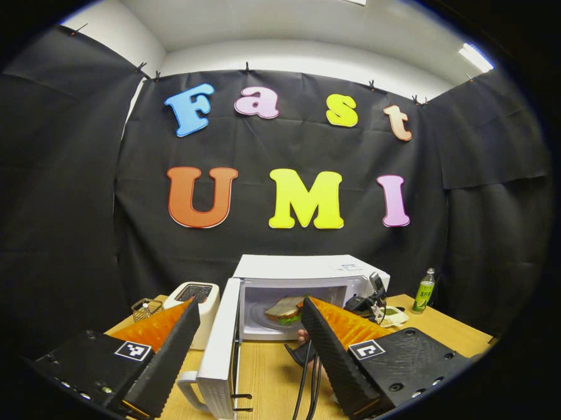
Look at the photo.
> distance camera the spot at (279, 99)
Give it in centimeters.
Looks like 90.4 cm.
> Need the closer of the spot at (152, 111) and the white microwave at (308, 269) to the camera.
The white microwave at (308, 269) is nearer.
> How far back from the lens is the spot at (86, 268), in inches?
I'd estimate 19.9 in.
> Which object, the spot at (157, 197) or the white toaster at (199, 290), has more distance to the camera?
The farther one is the spot at (157, 197).
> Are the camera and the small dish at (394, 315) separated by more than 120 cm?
Nope.
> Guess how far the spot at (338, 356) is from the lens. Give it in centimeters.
The depth is 7.0 cm.
